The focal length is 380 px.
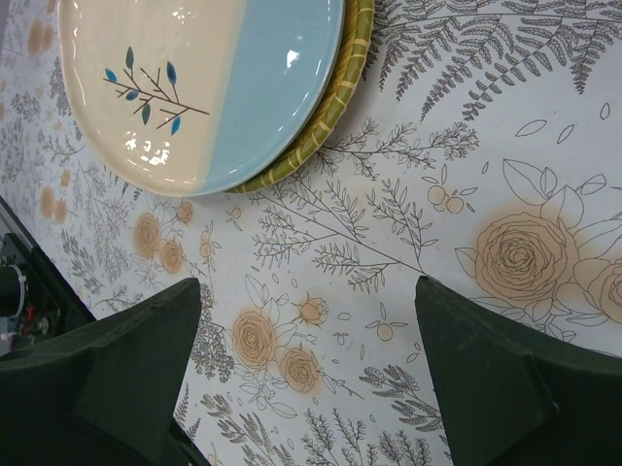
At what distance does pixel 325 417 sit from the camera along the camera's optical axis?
226 mm

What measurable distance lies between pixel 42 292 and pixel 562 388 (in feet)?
1.729

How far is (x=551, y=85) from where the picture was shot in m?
0.163

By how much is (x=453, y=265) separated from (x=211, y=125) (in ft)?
0.522

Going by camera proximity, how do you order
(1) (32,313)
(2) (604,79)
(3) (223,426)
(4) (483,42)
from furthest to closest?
1. (1) (32,313)
2. (3) (223,426)
3. (4) (483,42)
4. (2) (604,79)

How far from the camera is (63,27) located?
26.2cm

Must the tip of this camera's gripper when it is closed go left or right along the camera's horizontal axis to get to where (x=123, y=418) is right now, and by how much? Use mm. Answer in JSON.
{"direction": "left", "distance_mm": 42}

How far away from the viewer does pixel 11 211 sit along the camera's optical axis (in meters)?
0.526

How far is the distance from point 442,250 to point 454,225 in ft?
0.044

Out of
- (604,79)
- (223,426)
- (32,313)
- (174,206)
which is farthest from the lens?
(32,313)

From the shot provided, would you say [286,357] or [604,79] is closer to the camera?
[604,79]

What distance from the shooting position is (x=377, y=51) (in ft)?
0.688

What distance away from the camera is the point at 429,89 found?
193 mm

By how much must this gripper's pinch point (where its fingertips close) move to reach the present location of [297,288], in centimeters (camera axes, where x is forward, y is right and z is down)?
(8.9, -0.7, 1.3)

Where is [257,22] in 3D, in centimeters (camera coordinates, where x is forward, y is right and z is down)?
(21.0, -3.0, -11.9)

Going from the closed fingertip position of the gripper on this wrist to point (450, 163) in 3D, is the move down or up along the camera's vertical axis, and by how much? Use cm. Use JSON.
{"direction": "up", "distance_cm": 5.5}

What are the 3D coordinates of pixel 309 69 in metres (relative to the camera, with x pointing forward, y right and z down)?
(0.197, -0.001, -0.087)

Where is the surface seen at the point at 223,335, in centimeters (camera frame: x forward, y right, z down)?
(27.6, -6.4, 7.1)

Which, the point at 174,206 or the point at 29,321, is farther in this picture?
the point at 29,321

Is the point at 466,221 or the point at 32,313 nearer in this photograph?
the point at 466,221

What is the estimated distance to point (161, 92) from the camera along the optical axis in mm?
242

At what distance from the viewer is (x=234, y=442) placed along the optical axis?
268mm

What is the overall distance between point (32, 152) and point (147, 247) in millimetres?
289

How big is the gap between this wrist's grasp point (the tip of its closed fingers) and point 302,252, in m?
0.088

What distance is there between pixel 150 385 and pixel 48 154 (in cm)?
46.9

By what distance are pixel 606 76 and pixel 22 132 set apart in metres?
0.620

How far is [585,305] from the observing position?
155 mm
